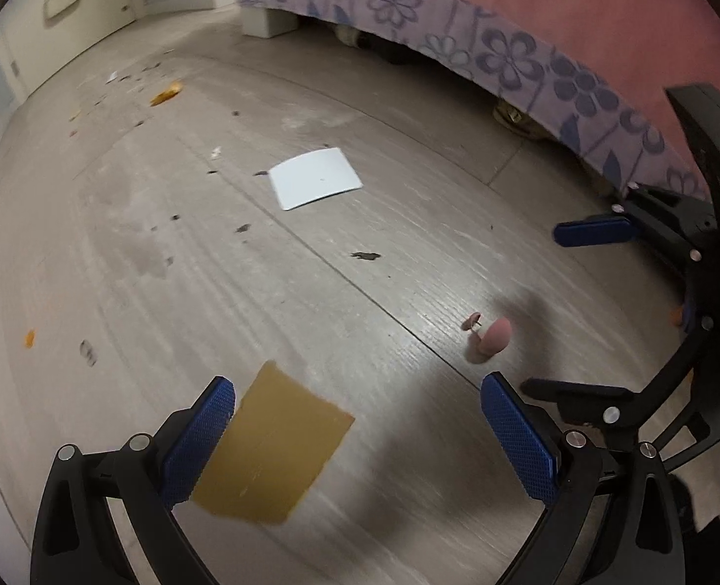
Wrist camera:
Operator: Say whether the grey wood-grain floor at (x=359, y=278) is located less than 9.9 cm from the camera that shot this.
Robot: No.
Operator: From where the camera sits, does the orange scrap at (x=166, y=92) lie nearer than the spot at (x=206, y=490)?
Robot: No.
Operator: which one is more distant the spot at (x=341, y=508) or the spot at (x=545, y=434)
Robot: The spot at (x=341, y=508).
